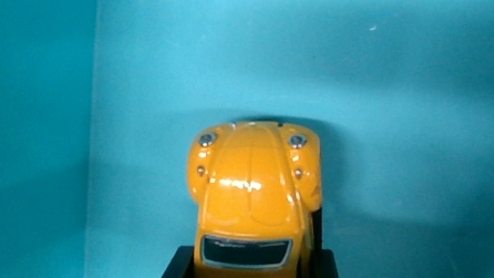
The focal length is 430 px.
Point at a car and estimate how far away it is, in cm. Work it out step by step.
Pixel: (250, 209)
Edge pixels: (194, 254), (316, 254)
Size in the image = 316 - 194 = 122 px
Real size ≈ 4.2 cm
Distance = focal length × real size / size in the image = 430 × 4.2 / 122 = 14.8 cm
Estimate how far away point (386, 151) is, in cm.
16.9
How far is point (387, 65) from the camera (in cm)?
15.9
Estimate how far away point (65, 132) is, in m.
0.176
